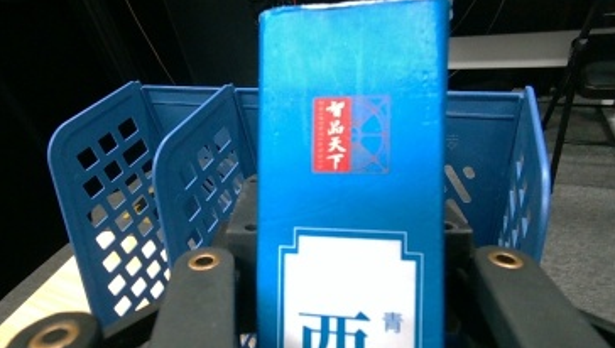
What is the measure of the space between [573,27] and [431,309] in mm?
1901

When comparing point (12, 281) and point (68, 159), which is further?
point (12, 281)

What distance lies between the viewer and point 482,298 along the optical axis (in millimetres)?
67

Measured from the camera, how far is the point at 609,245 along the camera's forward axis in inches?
45.36

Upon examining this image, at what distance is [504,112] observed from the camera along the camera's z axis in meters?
0.184

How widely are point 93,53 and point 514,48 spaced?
5.354ft

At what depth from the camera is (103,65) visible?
1347 mm

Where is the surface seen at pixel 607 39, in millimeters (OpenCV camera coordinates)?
(980, -439, 1209)

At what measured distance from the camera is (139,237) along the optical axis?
11.00 inches

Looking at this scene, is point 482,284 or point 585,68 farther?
point 585,68

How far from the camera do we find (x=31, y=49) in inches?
45.72

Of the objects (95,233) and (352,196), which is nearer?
(352,196)

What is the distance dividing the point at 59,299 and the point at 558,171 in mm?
1627

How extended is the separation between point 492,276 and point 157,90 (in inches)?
9.98

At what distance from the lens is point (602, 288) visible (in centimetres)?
104.9

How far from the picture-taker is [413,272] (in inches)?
2.63

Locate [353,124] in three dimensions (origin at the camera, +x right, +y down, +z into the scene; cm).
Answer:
(0.8, -0.9, 6.7)

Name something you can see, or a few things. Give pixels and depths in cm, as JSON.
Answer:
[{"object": "book", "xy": [352, 139], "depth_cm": 6.7}]
